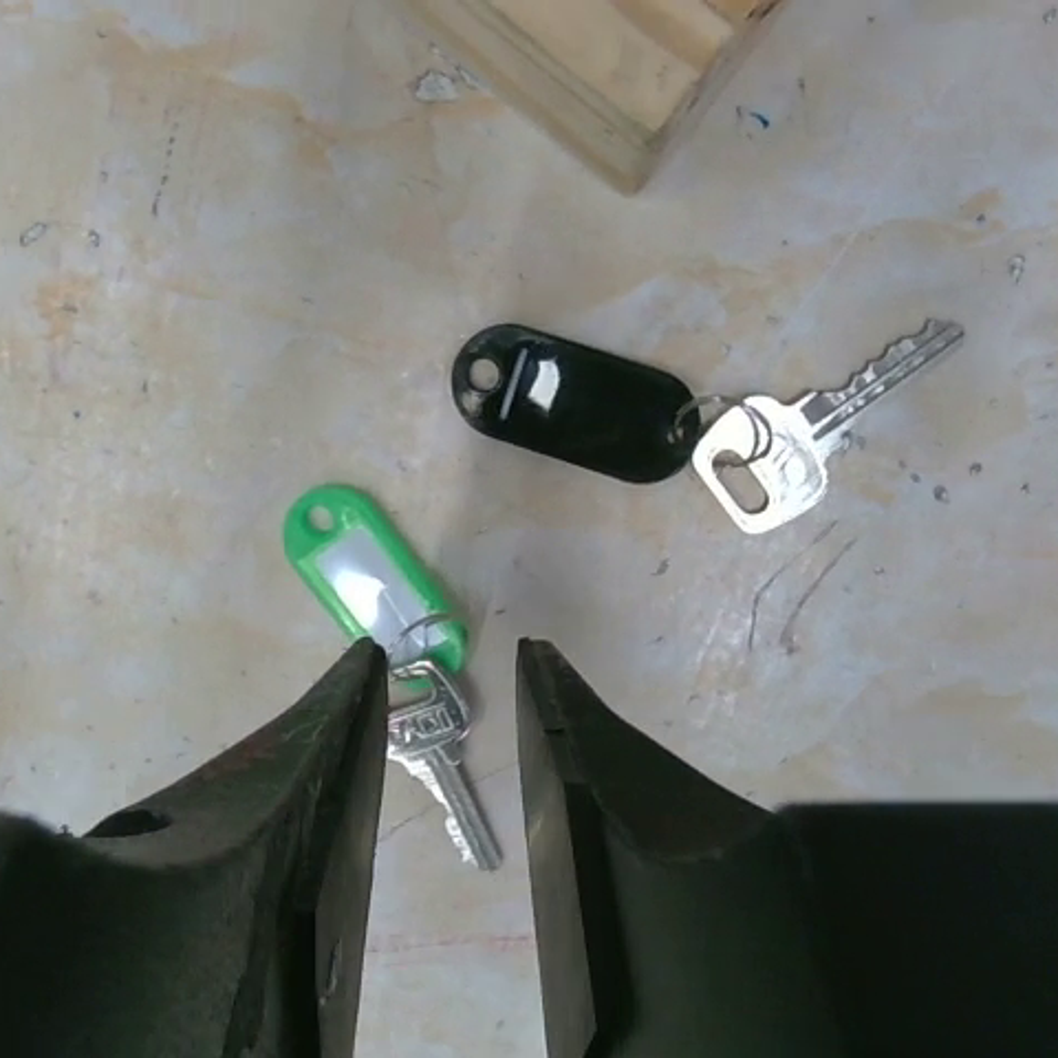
Prompt: Suppose the silver key seen at (783, 441) gets nudged to the right in the picture; would it end up more centred?
Response: No

Prompt: Counting items across the picture from one side, which side, right or left, should you count from for the green tag seen at (342, 545) to be counted before the silver key seen at (783, 441)?
Response: Left

